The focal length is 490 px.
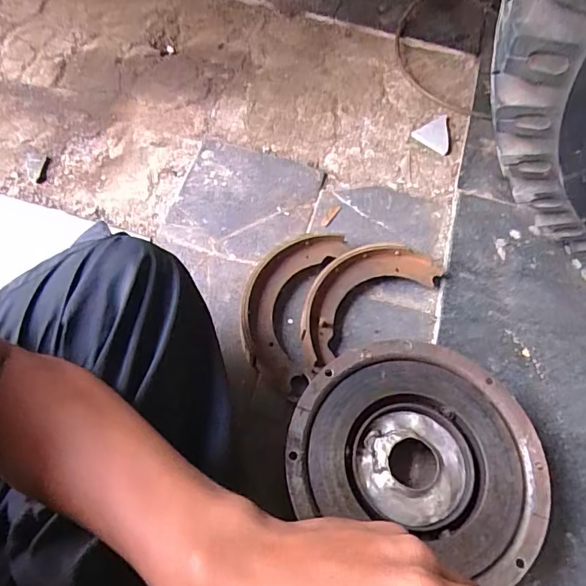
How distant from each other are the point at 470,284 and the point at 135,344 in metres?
0.454

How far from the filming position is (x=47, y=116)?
764 millimetres

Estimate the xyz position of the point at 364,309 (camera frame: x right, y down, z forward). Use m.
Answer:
(0.095, 0.022, 0.656)

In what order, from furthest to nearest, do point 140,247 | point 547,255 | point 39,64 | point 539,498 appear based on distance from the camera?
point 39,64 > point 547,255 > point 539,498 > point 140,247

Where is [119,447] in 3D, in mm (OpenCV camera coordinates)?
(-95, 84, 265)

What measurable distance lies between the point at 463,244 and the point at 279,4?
0.550 m

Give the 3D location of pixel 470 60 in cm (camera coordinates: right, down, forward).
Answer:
(31.3, -41.0, 88.8)

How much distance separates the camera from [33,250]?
0.678 m

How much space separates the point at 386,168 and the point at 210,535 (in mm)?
669

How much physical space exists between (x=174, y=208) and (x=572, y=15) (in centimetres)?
50.8

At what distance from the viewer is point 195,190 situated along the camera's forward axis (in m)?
0.725

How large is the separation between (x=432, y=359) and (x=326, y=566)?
38.9 cm

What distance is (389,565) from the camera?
0.645 ft

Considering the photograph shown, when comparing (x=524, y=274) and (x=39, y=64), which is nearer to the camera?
(x=524, y=274)

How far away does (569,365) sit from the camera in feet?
2.090

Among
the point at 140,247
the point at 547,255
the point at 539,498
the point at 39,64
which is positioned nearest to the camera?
the point at 140,247

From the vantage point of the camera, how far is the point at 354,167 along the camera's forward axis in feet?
2.589

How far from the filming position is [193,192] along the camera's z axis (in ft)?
2.369

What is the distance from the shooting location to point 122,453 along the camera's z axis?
0.857ft

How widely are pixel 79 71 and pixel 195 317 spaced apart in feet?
1.872

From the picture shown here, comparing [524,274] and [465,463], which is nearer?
[465,463]

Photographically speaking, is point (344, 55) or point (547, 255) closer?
point (547, 255)

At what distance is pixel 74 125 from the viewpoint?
2.500 ft
